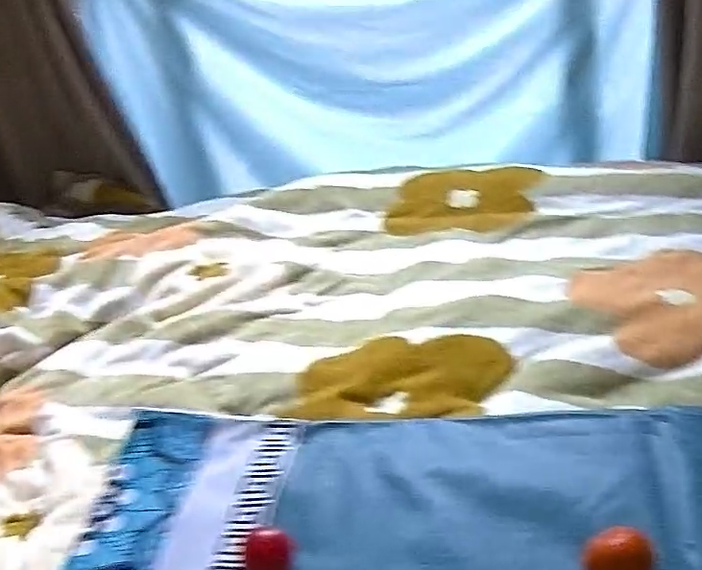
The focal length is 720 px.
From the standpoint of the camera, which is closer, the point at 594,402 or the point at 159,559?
the point at 159,559

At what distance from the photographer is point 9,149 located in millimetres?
1700

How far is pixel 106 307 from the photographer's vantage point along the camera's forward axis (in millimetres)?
1143

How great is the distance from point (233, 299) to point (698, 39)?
1040 millimetres

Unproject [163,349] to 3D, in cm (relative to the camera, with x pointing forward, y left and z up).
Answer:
(102.6, 27.5, -8.5)

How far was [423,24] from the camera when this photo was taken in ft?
5.140

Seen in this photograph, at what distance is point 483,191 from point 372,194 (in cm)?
21.2

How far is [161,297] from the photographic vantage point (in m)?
1.134

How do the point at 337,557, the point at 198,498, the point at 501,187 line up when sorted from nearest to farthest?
the point at 337,557
the point at 198,498
the point at 501,187

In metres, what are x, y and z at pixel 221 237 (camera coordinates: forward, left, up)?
(1.283, 0.234, 0.091)

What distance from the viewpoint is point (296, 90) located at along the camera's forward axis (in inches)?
65.81

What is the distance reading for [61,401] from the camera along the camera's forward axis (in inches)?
38.21

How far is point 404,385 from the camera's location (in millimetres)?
830

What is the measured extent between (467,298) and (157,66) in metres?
1.122

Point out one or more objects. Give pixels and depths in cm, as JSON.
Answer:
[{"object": "blue cloth", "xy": [460, 496], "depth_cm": 39.4}]

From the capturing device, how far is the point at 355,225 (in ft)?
4.168

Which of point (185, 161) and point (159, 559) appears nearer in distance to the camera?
point (159, 559)

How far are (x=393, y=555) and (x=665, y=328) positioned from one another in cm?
60.3
